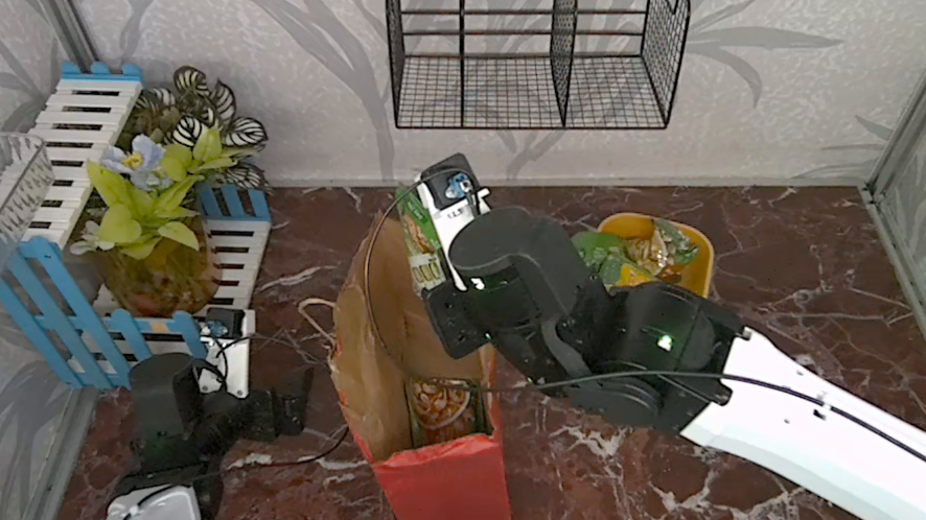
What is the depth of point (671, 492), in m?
0.913
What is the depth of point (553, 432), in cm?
96.5
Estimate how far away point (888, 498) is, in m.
0.431
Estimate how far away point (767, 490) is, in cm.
91.9
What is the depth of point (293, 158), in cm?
123.5
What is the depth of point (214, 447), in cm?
74.5
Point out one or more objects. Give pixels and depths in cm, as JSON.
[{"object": "green soup packet front", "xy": [443, 408], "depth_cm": 95.9}, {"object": "blue white slatted rack", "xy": [21, 247], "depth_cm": 79.3}, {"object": "black wire basket", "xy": [477, 39], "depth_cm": 108.3}, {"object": "glass vase with plants", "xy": [184, 130], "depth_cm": 89.9}]
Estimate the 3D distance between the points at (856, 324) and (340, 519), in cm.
74.1
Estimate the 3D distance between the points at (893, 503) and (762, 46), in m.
0.803
